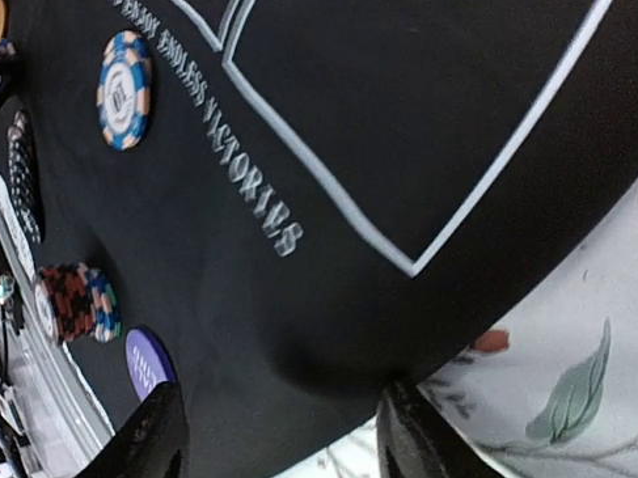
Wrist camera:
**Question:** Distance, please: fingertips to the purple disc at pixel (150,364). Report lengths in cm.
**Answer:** ~10.5 cm.

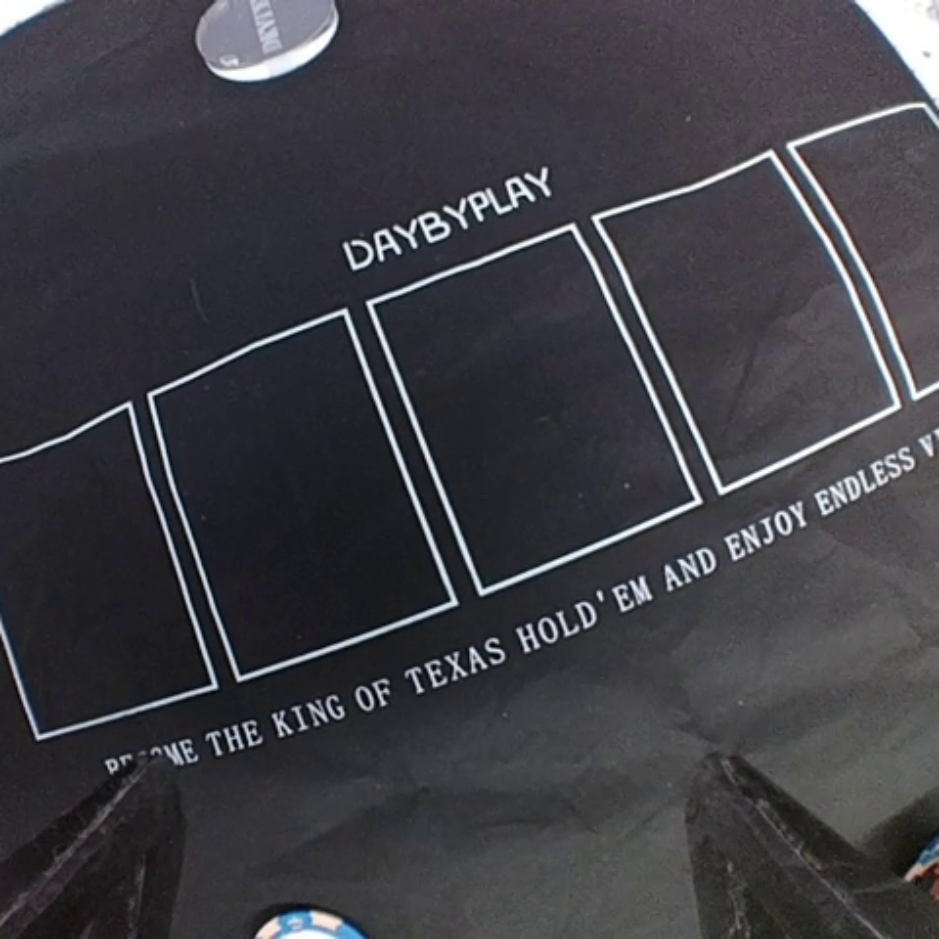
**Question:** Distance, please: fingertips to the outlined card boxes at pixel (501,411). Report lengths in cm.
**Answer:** ~12.0 cm.

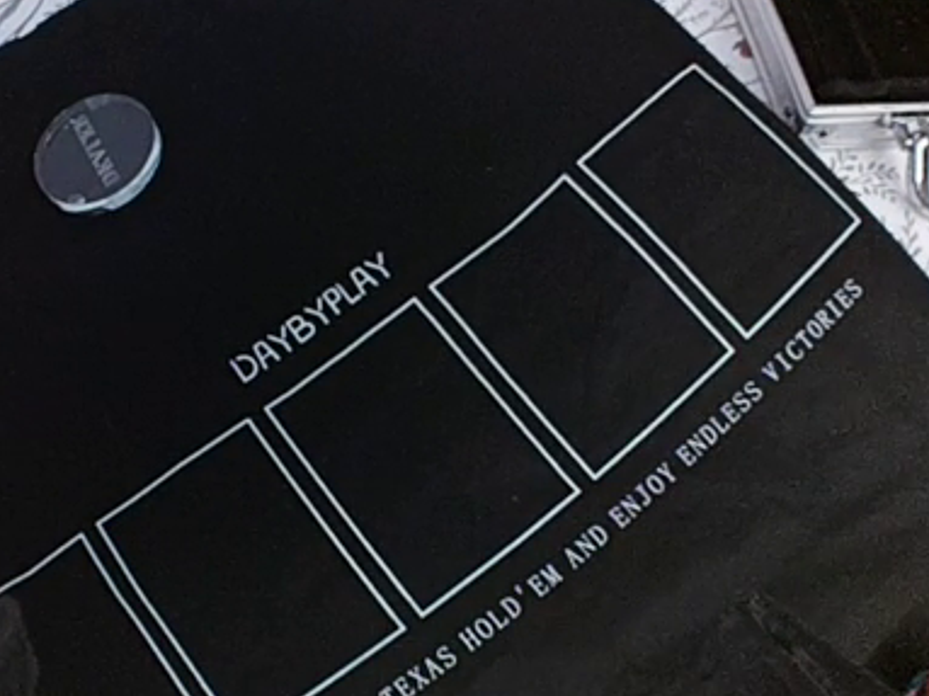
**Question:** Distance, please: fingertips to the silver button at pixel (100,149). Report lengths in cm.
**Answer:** ~30.4 cm.

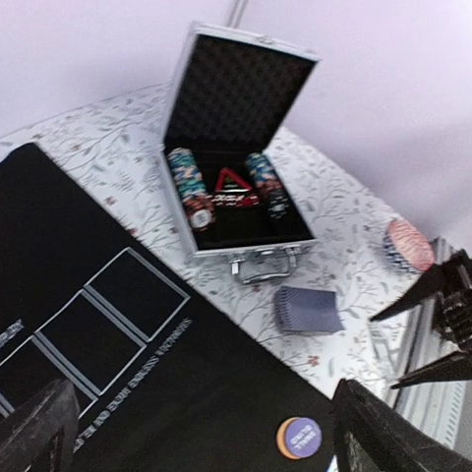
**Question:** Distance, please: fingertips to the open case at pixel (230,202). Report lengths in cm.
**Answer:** ~42.3 cm.

